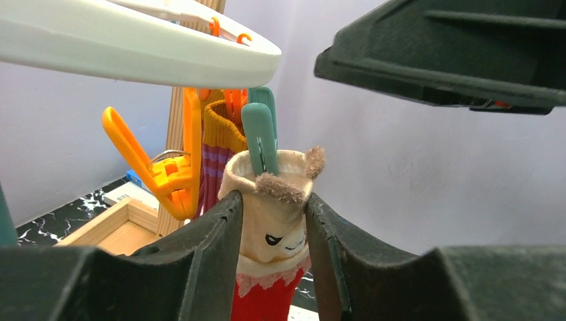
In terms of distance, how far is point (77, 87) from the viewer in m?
0.519

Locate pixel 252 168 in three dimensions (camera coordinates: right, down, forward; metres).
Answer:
(-0.012, 0.003, 0.139)

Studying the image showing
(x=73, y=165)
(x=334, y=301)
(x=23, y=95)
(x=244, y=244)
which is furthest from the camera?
(x=73, y=165)

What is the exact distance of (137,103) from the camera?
653 mm

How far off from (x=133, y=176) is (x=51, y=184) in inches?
6.00

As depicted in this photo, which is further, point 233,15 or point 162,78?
point 233,15

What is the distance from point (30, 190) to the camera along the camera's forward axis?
51.6 centimetres

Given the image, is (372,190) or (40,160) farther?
(372,190)

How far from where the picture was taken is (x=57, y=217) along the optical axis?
1.815ft

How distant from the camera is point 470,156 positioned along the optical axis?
0.532 meters

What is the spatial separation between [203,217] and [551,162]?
619mm

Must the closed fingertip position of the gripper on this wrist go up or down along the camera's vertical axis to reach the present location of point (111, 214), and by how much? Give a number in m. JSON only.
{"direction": "down", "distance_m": 0.077}

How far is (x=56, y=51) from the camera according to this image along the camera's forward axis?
0.065m

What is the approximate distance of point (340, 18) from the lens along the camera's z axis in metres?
0.549

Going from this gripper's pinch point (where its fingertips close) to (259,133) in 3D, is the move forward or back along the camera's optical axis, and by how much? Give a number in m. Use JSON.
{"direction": "back", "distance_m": 0.024}

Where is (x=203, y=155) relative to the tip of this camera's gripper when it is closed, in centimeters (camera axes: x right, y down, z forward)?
(-4.0, -2.2, 1.4)

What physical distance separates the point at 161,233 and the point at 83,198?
8.58 inches

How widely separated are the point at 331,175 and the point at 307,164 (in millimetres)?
558

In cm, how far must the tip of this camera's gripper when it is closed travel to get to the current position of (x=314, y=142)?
53.2

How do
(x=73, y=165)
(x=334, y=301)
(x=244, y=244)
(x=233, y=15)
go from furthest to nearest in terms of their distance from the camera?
(x=233, y=15)
(x=73, y=165)
(x=244, y=244)
(x=334, y=301)

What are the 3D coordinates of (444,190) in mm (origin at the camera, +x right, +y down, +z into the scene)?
(335, 55, 576)

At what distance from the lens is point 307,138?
0.675m

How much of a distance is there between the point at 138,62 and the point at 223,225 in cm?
5.6

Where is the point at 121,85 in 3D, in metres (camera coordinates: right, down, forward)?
(-0.327, -0.162, 0.600)

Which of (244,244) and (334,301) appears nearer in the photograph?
(334,301)

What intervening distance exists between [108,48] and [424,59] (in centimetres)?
10.3

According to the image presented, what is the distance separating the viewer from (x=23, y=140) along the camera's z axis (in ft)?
1.564
